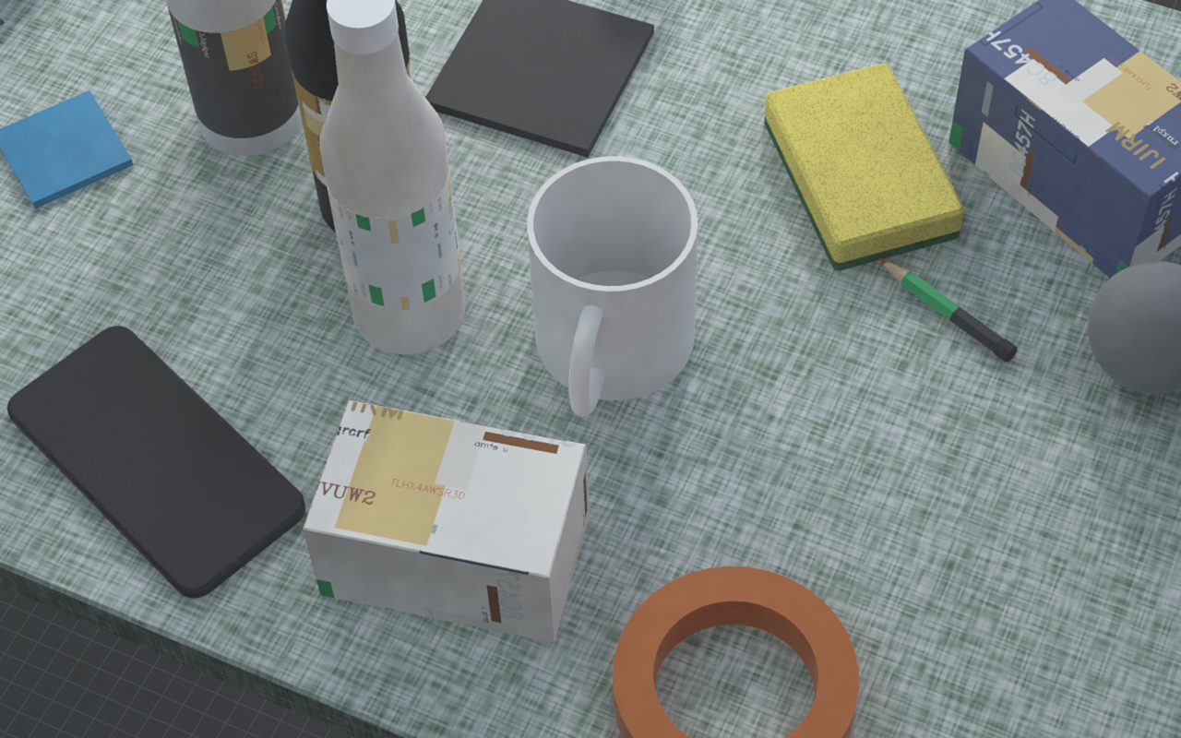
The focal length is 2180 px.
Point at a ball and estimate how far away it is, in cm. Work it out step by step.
Position in the image: (1139, 327)
Edges: (1134, 265), (1134, 390)
Span in the image = 390 - 265 = 125 px
Physical span ≈ 6.2 cm
Depth = focal length · physical span / span in the image = 2180 · 6.2 / 125 = 108.1 cm
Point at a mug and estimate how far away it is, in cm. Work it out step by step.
Position in the image: (613, 245)
Edges: (607, 157), (625, 399)
Span in the image = √((625 - 607)² + (399 - 157)²) = 243 px
Physical span ≈ 12.4 cm
Depth = focal length · physical span / span in the image = 2180 · 12.4 / 243 = 111.2 cm
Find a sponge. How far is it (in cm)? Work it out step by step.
Position in the image: (863, 166)
Edges: (798, 196), (926, 135)
Span in the image = √((926 - 798)² + (196 - 135)²) = 142 px
Physical span ≈ 7.7 cm
Depth = focal length · physical span / span in the image = 2180 · 7.7 / 142 = 118.2 cm
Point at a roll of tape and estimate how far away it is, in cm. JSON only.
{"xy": [739, 606], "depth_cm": 102.7}
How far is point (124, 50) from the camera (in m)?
1.260
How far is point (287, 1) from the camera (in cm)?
127.9
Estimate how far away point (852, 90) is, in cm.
119.7
